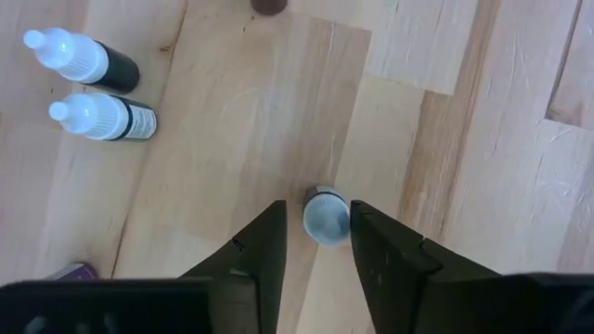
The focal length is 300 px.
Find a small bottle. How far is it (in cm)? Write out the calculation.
Location: (99, 116)
Endpoints: (103, 94), (103, 139)
Size in pixels = 139 - 94 = 45 px
Actual size: about 1.7 cm
Distance = focal length * actual size / size in pixels = 300 * 1.7 / 45 = 11.3 cm
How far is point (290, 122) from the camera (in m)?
0.142
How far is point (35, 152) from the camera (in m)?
0.145
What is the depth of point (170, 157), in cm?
14.4
